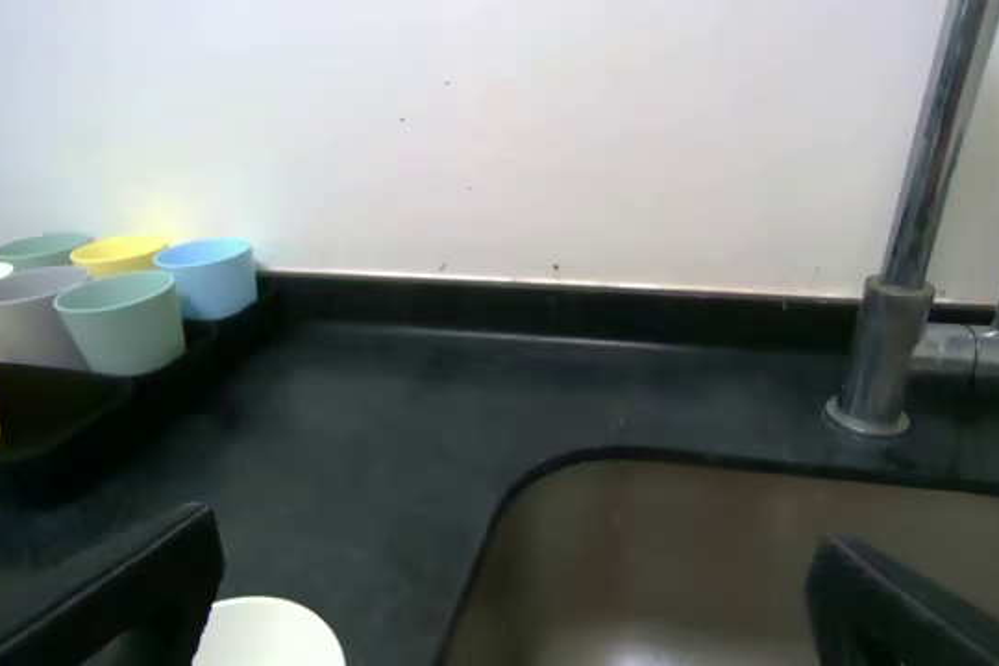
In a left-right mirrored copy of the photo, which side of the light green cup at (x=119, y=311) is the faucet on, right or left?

Left.

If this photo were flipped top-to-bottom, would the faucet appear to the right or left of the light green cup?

Right.

